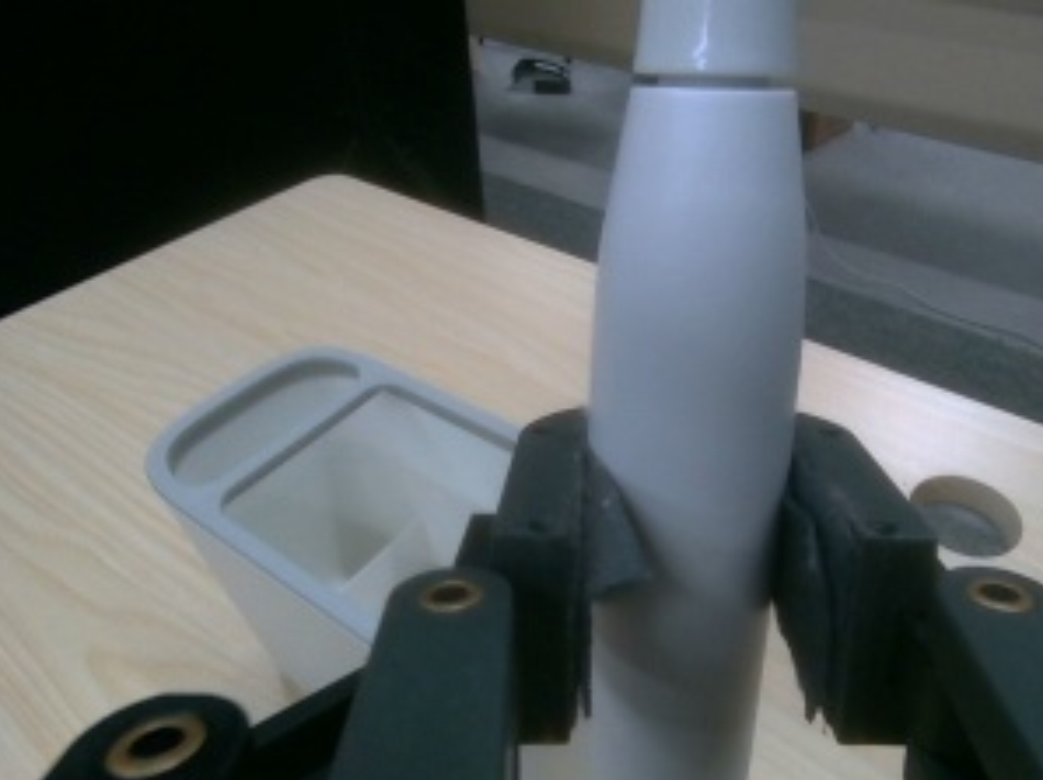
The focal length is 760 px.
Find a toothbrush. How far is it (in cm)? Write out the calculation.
Position in the image: (694, 403)
Endpoints: (588, 414), (791, 425)
Apparent size = sqrt((791 - 588)^2 + (425 - 414)^2) = 203 px
True size ≈ 2.4 cm
Distance from the camera = focal length * true size / apparent size = 760 * 2.4 / 203 = 9.0 cm
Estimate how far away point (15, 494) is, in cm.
36.9
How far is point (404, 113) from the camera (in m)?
1.32
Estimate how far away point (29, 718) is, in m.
0.29
